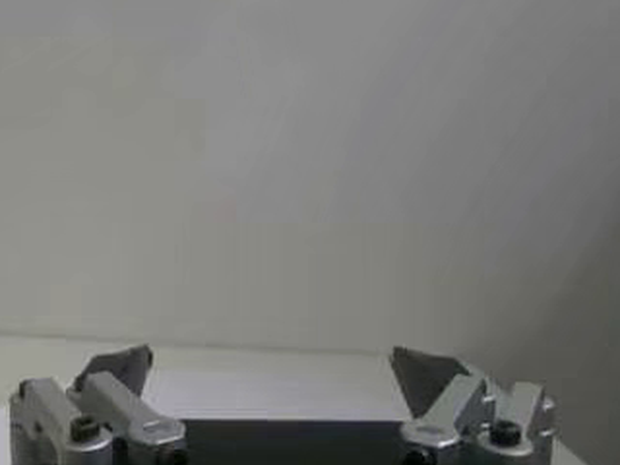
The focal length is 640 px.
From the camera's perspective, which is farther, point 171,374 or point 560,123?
point 560,123

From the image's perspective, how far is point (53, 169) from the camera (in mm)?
612

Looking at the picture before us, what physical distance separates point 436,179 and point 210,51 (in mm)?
264

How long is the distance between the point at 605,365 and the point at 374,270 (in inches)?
10.70

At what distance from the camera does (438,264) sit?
2.221 ft

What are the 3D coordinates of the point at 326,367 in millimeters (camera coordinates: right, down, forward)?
(14, 131, 630)

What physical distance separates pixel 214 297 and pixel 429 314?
0.23 meters

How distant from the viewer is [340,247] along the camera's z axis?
26.00 inches

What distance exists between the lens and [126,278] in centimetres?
63.6

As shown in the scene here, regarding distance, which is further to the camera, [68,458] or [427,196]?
[427,196]

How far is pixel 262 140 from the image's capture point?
0.64m

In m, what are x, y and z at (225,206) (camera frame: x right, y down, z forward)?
(-0.087, -0.027, 0.639)

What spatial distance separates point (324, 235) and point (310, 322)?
92 mm

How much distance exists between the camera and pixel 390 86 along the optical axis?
646 millimetres

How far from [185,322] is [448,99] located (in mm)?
352

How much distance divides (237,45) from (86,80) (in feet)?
0.51

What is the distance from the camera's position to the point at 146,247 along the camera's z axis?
63.4cm

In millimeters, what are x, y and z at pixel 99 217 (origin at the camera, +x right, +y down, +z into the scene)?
(-213, -15, 624)

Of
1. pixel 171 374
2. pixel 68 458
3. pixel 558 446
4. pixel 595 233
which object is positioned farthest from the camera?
pixel 595 233

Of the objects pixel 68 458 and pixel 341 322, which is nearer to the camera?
pixel 68 458

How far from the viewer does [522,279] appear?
0.69 meters

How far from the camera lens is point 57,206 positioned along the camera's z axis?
618 millimetres

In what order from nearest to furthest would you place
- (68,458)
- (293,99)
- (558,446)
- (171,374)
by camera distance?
(68,458) < (558,446) < (171,374) < (293,99)
